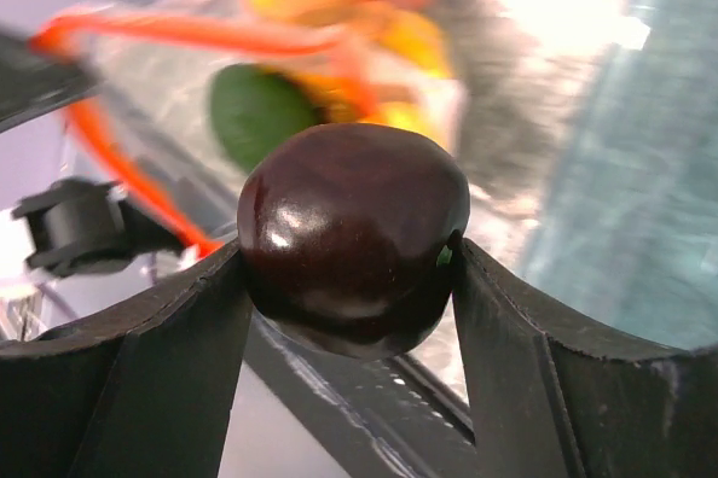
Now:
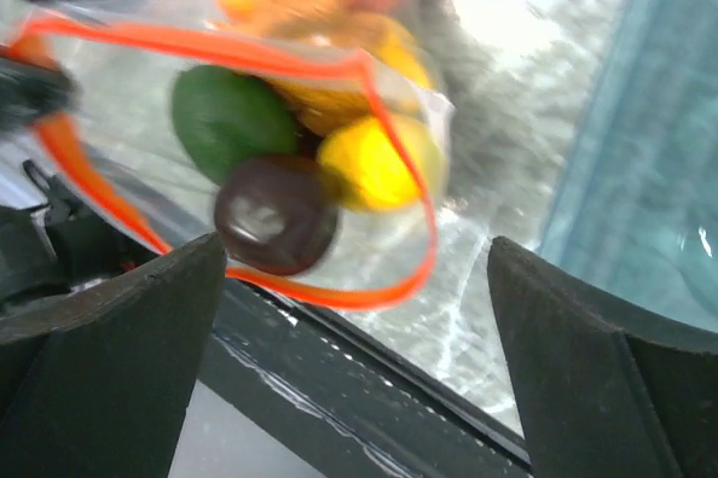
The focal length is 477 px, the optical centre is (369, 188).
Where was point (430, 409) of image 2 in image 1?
[438, 414]
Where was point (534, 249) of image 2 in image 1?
[549, 262]
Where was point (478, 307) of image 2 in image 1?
hidden
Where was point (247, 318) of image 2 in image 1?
hidden
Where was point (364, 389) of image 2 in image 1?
[378, 383]
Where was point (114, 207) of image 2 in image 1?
moved
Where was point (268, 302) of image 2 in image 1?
hidden
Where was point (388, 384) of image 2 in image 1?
[400, 382]
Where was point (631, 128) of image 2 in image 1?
[659, 140]
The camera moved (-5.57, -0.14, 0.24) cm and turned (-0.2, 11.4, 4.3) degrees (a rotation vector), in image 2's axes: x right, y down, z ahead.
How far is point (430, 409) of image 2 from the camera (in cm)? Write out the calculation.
Same point in image 1: (438, 414)
Lens distortion: small
Without the rotation = (438, 414) rotated by (0.2, -11.4, -4.3) degrees = (359, 407)
Shift in x = 359 − 430 = -71 px
Pixels from centre = 359 − 369 = -10 px
Depth = (focal length × move right − pixels from centre × move ahead) / shift = (477 × (-5.57) − (-10) × 0.24) / (-71) = (-2656.89 − (-2.4)) / (-71) = -2654.49 / (-71) = 37.4 cm
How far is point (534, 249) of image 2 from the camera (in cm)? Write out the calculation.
Same point in image 1: (549, 262)
Lens distortion: small
Without the rotation = (549, 262) rotated by (0.2, -11.4, -4.3) degrees = (452, 247)
Shift in x = 452 − 534 = -82 px
Pixels from centre = 452 − 369 = 83 px
Depth = (focal length × move right − pixels from centre × move ahead) / shift = (477 × (-5.57) − 83 × 0.24) / (-82) = (-2656.89 − 19.92) / (-82) = -2676.81 / (-82) = 32.6 cm
